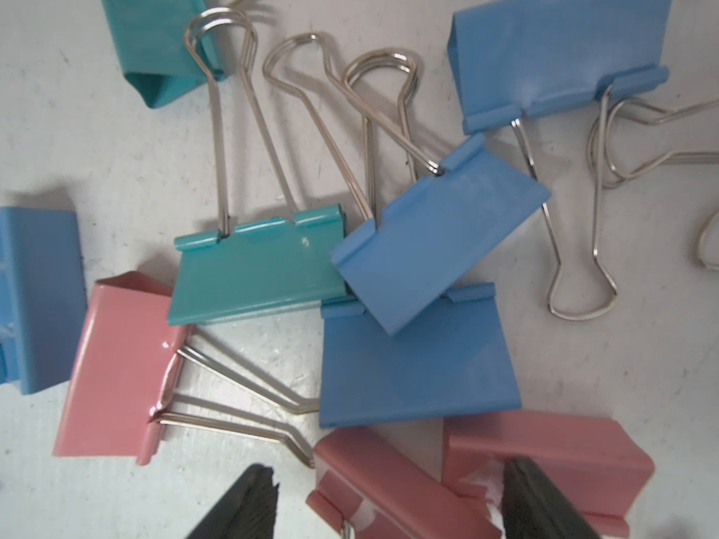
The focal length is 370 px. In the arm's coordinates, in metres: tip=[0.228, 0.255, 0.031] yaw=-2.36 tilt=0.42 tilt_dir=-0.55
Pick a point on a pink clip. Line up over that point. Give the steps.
Pink clip: at (405, 519)
Spot straight below the gripper: (380, 475)
Error right in the picture ≈ 0.006 m
Error up in the picture ≈ -0.006 m
Picture right, in the arm's axes = (cos(yaw), sin(yaw)) = (cos(-2.36), sin(-2.36)) = (-0.710, -0.704)
Picture up, in the arm's axes = (-sin(yaw), cos(yaw)) = (0.704, -0.710)
Move = error right * picture right + error up * picture up = 0.006 * (-0.710, -0.704) + (-0.006) * (0.704, -0.710) = (-0.008, 0.000) m
New position = tip + move = (0.228, 0.255) + (-0.008, 0.000) = (0.220, 0.255) m
Distance to move = sqrt((-0.008)^2 + 0.000^2) = 0.008 m
Lined up before the move (within 0.02 m)? 0.008 < 0.02, so yes
